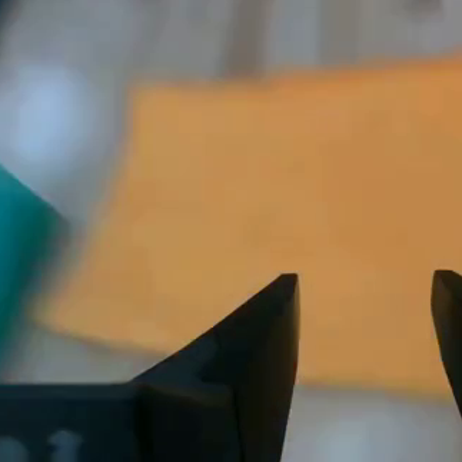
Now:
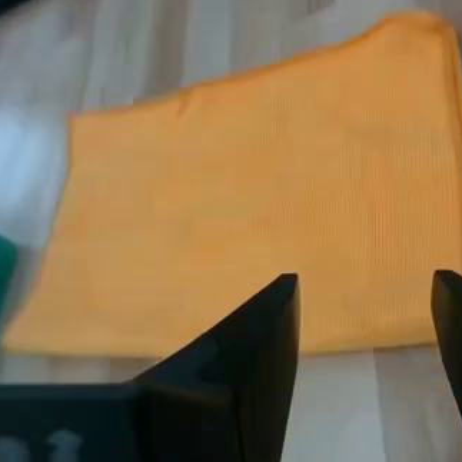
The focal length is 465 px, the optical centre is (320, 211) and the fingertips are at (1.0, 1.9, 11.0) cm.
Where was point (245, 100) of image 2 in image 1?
[336, 101]
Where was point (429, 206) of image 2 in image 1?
out of view
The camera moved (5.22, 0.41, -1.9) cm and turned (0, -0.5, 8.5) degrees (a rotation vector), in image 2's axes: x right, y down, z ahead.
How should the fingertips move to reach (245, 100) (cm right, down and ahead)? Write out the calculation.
Same point in image 1: (336, 101)
Lens distortion: small
Corrected for the turn = (336, 101) rotated by (0, 0.5, -8.5) degrees = (324, 100)
Disparity in x = 324 - 245 = 79 px
Pixels from centre = 324 - 320 = 4 px
Depth = (focal length * move right - pixels from centre * move ahead) / disparity = (465 * 5.22 - 4 * (-1.9)) / 79 = (2427.3 - (-7.6)) / 79 = 2434.9 / 79 = 30.8 cm
Right of the camera = (x - centre x) * depth / focal length = (245 - 320) * 30.8 / 465 = -5.0 cm
Down from the camera = (y - centre y) * depth / focal length = (100 - 211) * 30.8 / 465 = -7.4 cm
Offset = (right, down, depth) - fingertips = (-5.0, -7.4, 30.8) - (1.0, 1.9, 11.0) = (-6.0, -9.3, 19.8) cm
Would the fingertips close on that exact spot? no
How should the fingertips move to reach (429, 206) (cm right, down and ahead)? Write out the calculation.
Same point in image 1: out of view, so can't triangulate
Depth: about 23.1 cm
Right of the camera = (x - centre x) * depth / focal length = (429 - 320) * 23.1 / 465 = 5.4 cm
Down from the camera = (y - centre y) * depth / focal length = (206 - 211) * 23.1 / 465 = -0.2 cm
Offset = (right, down, depth) - fingertips = (5.4, -0.2, 23.1) - (1.0, 1.9, 11.0) = (4.4, -2.1, 12.1) cm
Would the fingertips close on that exact spot? no
